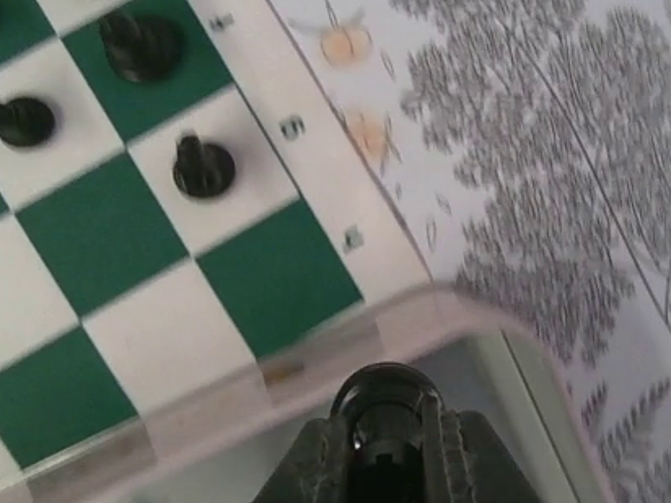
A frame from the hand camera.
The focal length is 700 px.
The surface at (105, 158) to the surface at (388, 70), how far?
They're about 8.7 cm apart.
Estimate how far from the lens the surface at (365, 412) is.
Maybe 9.7 cm.
What distance is the surface at (105, 158) from the camera at?
It's 20.6 cm away.
I'd like the distance from the camera to the surface at (388, 70).
20.8 cm.
